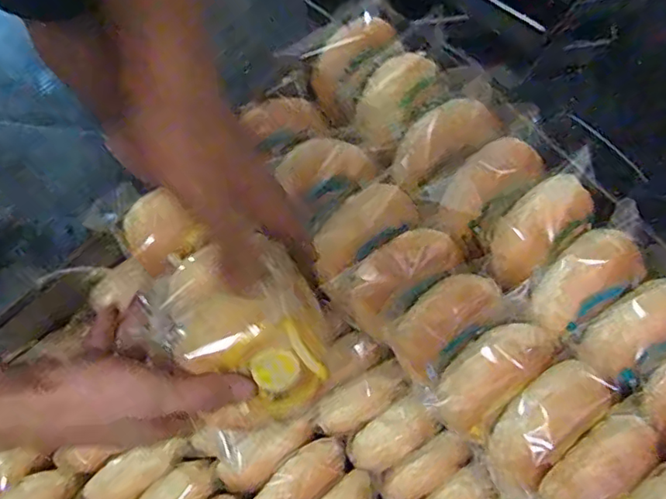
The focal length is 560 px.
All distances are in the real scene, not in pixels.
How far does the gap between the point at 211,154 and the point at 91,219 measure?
10.1cm

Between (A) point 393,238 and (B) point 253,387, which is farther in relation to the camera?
(A) point 393,238

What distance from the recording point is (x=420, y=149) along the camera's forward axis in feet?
1.393

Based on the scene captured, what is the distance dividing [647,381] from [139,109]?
1.365 feet

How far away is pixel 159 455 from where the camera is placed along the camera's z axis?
461 mm

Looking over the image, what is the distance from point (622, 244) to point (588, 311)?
59mm

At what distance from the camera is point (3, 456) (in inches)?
18.07

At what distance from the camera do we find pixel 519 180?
0.409 metres

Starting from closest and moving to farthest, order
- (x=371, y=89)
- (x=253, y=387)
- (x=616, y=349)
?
(x=253, y=387), (x=616, y=349), (x=371, y=89)

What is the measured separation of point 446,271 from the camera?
0.412 m

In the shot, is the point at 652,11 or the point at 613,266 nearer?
the point at 613,266

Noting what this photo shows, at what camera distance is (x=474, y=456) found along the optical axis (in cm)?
46.2

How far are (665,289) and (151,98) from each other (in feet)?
1.331

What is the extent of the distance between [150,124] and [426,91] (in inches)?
8.40

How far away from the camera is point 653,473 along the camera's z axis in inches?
14.46

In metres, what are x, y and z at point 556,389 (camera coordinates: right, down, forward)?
(0.151, 0.095, 0.376)

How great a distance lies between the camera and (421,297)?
1.335 ft

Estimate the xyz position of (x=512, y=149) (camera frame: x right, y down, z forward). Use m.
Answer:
(0.136, -0.076, 0.422)

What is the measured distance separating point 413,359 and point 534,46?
476mm

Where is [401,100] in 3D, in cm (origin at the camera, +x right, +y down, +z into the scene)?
(5.3, -11.6, 43.2)

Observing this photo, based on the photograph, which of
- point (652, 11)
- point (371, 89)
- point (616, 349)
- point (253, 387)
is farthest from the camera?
point (652, 11)

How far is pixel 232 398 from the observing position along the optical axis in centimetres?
34.5

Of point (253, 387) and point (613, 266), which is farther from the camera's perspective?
point (613, 266)
